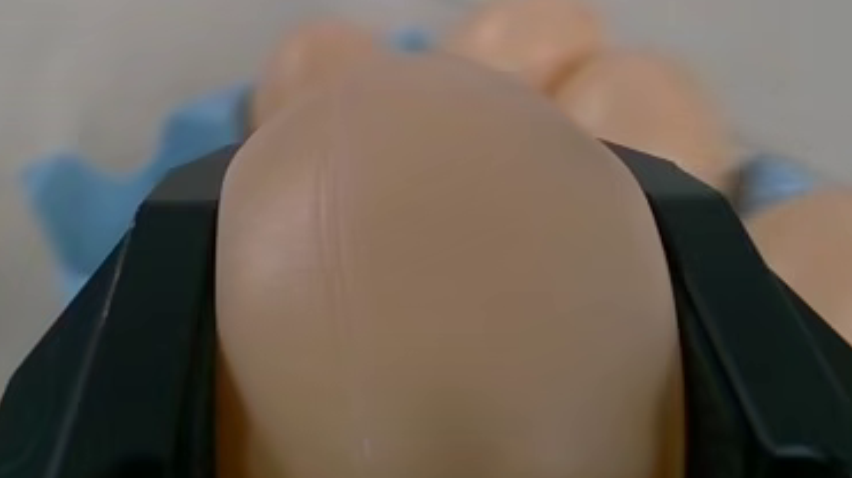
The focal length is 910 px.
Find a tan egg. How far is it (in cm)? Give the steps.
Location: (451, 373)
Endpoints: (222, 360), (679, 354)
Size in the image = √((679 − 222)² + (360 − 354)²) = 457 px
Physical size ≈ 3.2 cm
Distance = focal length × physical size ÷ size in the image = 910 × 3.2 ÷ 457 = 6.4 cm
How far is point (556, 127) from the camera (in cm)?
7.5
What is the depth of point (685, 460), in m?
0.063
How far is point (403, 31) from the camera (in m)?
0.298
